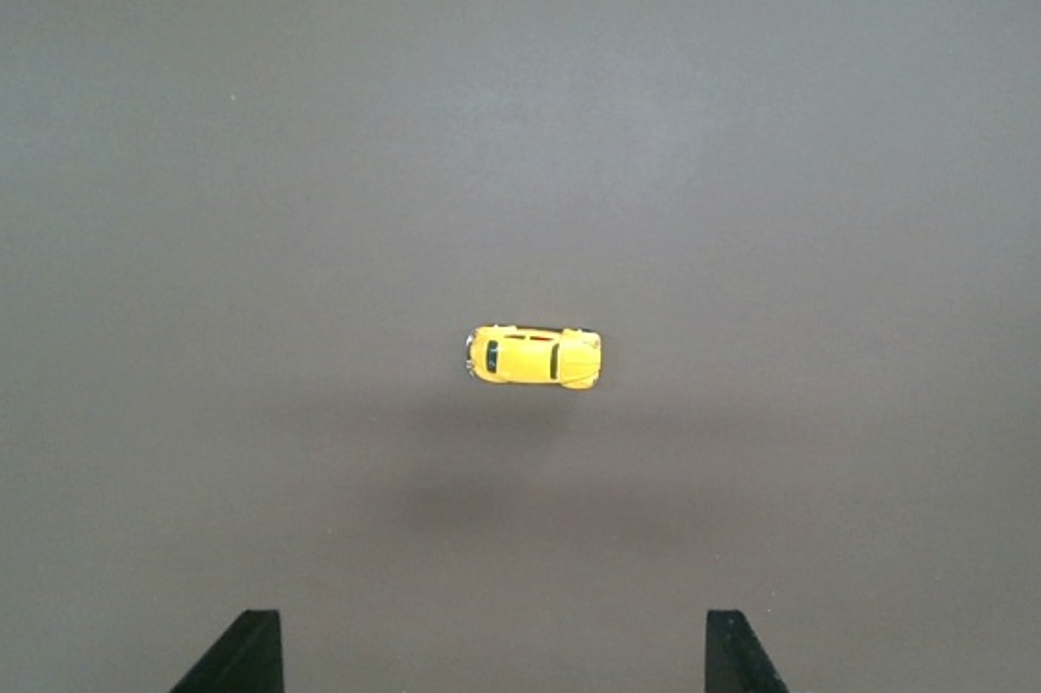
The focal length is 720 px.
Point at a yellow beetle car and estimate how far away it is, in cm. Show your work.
Position in the image: (532, 355)
Endpoints: (466, 353), (602, 360)
Size in pixels = √((602 - 466)² + (360 - 353)²) = 136 px
Real size ≈ 10.9 cm
Depth = focal length · real size / size in pixels = 720 · 10.9 / 136 = 57.7 cm
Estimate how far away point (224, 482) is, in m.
0.628
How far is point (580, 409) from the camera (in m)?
0.608
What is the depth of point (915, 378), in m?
0.595
